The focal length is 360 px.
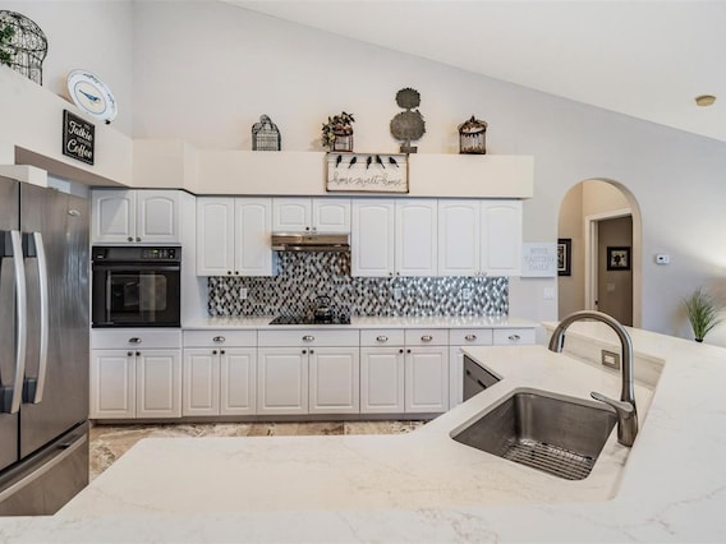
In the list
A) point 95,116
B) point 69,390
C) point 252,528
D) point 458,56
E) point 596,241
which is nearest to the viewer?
point 252,528

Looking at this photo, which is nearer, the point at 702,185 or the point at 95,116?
the point at 95,116

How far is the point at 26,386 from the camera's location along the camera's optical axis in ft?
4.57

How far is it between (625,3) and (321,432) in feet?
12.8

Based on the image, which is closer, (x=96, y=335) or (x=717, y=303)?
(x=96, y=335)

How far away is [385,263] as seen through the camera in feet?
11.3

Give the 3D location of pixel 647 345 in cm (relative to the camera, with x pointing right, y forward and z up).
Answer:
(142, 182, -37)

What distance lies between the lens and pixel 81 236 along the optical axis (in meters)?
1.71

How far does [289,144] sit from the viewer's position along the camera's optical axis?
12.0 ft

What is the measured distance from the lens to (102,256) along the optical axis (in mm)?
3077

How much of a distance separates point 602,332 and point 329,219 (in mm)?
2308

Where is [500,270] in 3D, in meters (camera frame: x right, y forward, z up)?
(1.32, 3.50, 0.02)

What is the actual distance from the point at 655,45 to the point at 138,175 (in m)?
4.31

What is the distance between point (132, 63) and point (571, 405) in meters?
4.58

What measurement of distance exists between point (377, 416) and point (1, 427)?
2.53 metres

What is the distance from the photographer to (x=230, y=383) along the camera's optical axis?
313 cm

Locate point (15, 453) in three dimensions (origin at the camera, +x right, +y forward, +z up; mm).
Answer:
(-1317, 1360, -690)

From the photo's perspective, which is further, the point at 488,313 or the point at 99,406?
the point at 488,313

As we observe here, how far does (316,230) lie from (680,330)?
393 cm

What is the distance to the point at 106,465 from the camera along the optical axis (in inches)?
99.1

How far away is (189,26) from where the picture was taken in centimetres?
359

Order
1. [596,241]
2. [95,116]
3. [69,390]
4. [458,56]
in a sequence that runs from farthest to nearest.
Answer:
[596,241], [458,56], [95,116], [69,390]

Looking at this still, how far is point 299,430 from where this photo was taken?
306cm
